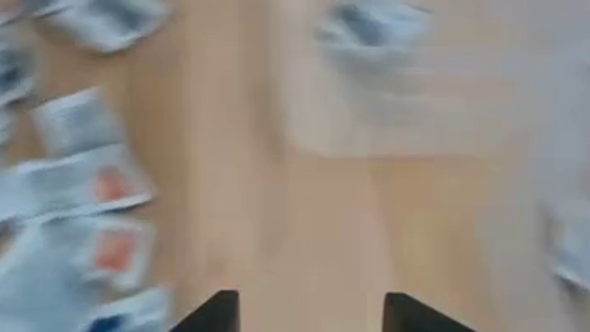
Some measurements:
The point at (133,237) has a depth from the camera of 24cm.
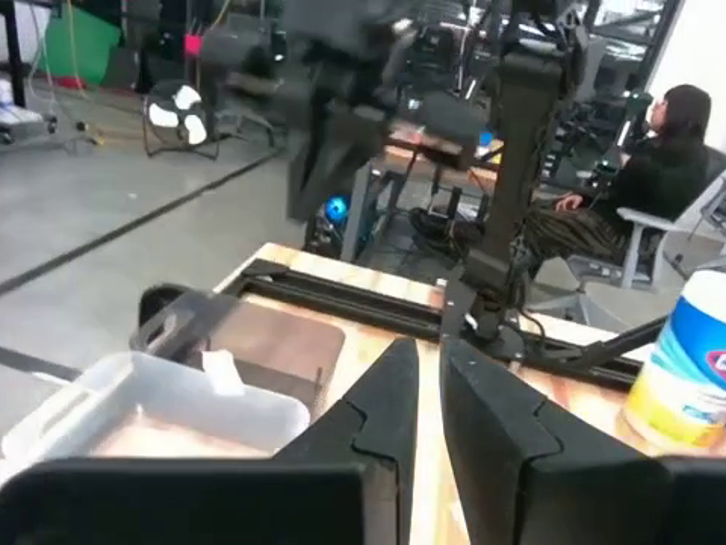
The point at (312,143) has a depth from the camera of 32cm.
